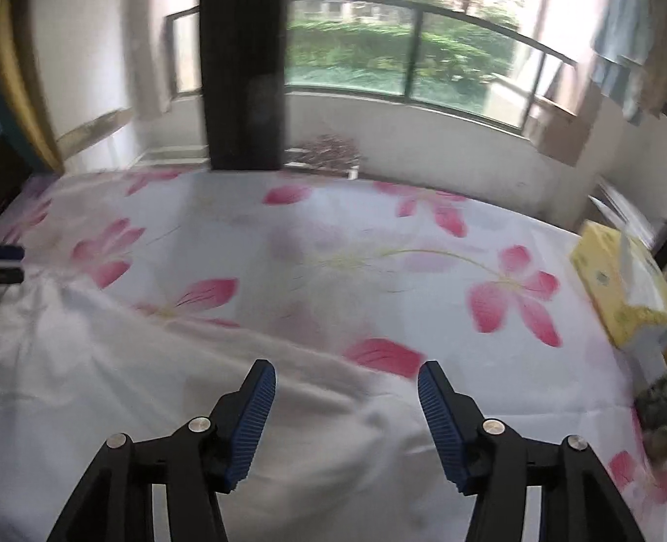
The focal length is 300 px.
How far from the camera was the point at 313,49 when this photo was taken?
136.3 centimetres

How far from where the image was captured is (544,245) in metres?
0.24

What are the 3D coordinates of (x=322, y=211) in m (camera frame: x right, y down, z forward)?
(-0.009, -0.053, 0.264)

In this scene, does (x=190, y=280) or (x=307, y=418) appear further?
(x=190, y=280)

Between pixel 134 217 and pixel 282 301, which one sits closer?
pixel 282 301

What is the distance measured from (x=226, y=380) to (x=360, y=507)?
97 mm

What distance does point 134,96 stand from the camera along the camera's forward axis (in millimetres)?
1365

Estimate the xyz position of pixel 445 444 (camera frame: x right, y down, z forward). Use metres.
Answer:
(0.033, 0.051, 0.074)

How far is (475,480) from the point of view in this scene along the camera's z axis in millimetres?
55

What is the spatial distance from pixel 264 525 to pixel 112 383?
0.411ft

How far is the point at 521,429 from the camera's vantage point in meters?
0.13

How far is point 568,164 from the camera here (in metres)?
1.31

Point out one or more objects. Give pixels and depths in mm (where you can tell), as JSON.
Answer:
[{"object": "dark pillar", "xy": [244, 65], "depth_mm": 286}, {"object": "yellow tissue box", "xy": [623, 285]}]

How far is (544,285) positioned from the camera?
20.5 cm

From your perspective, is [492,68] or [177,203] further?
[492,68]

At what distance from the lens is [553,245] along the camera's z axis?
244mm

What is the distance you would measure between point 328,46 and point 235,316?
172.8 centimetres

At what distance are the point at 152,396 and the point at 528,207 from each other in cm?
211.4
